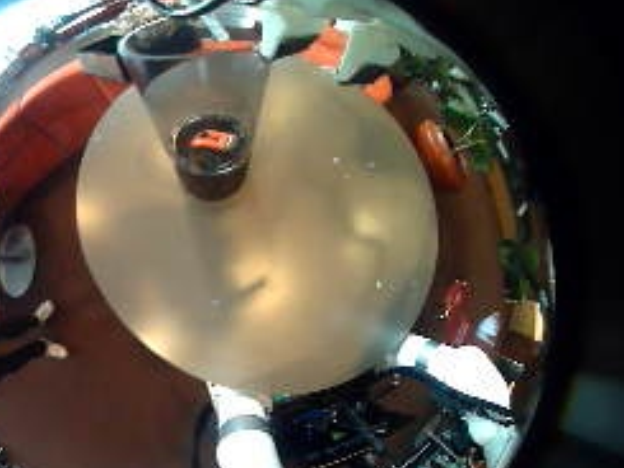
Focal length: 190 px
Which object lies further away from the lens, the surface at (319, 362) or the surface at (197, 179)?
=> surface at (319, 362)
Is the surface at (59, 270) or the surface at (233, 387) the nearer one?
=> surface at (233, 387)
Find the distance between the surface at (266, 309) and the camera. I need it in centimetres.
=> 31
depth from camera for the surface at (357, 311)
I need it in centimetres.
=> 39
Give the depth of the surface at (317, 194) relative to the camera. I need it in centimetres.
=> 40
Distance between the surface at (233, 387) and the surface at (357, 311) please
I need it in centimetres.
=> 29
